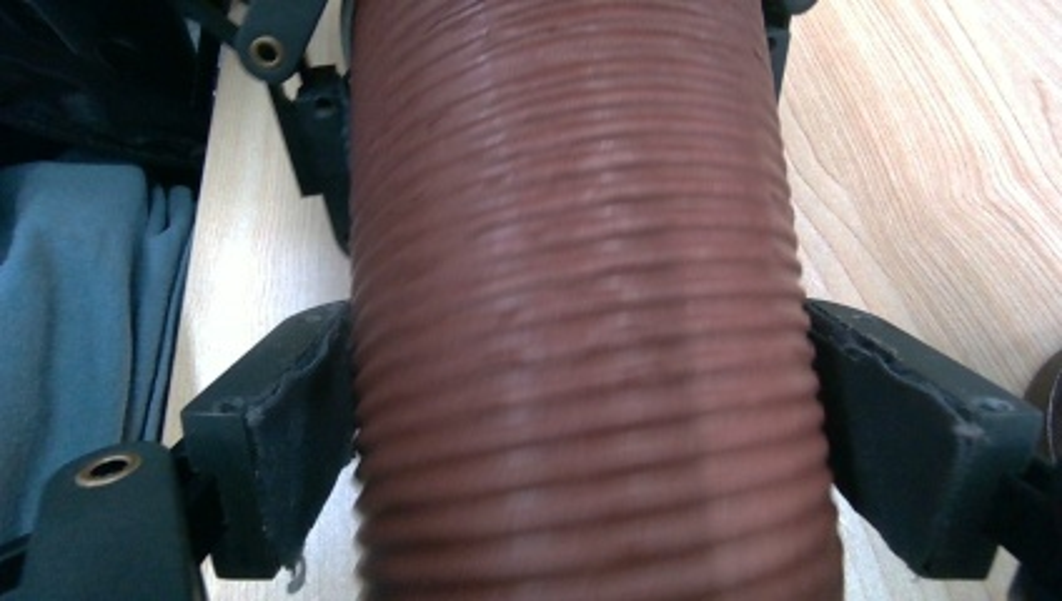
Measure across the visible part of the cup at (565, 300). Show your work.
Actual size ≈ 6.0 cm
Edges: (356, 303), (802, 298)
Size in pixels = √((802 − 356)² + (303 − 298)²) = 446 px
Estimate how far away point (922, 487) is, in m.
0.066
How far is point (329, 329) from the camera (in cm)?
8.3
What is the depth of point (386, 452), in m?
0.068
